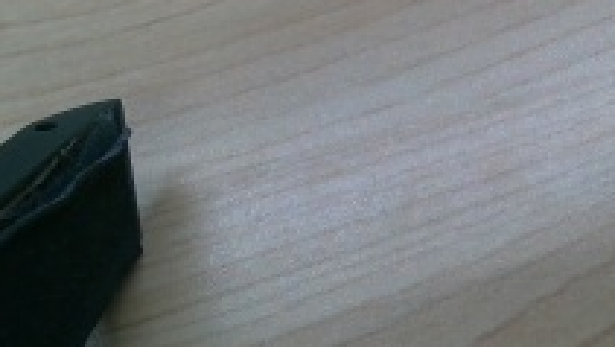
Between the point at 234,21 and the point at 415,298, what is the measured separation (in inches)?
2.21

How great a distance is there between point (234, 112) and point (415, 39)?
0.108ft

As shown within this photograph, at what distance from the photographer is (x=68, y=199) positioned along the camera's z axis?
0.072m

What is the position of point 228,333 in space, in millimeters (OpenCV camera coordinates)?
(-11, 23, 95)

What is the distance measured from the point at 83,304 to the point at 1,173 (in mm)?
18

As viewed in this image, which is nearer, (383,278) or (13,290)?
(13,290)

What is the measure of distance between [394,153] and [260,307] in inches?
1.22

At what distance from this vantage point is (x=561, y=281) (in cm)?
9.1

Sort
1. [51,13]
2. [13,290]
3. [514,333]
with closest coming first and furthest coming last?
[13,290]
[514,333]
[51,13]

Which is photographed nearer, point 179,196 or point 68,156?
point 68,156

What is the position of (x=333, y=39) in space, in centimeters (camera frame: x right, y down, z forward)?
(0.5, -2.3, 10.8)

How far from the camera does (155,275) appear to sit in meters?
0.099

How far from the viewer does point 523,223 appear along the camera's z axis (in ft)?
0.311

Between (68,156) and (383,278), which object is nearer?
(68,156)

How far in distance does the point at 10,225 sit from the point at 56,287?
0.035 ft

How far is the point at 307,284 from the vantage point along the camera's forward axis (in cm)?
9.6

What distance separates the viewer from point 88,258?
7.8cm

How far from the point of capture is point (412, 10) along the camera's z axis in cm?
10.8

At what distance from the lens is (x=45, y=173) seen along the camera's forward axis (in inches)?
2.79

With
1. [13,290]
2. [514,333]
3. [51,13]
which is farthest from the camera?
[51,13]

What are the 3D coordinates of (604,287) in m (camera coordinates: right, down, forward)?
(0.044, 0.017, 0.090)

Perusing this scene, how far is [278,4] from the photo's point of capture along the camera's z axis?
0.111 m

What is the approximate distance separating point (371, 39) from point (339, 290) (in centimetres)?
4.2
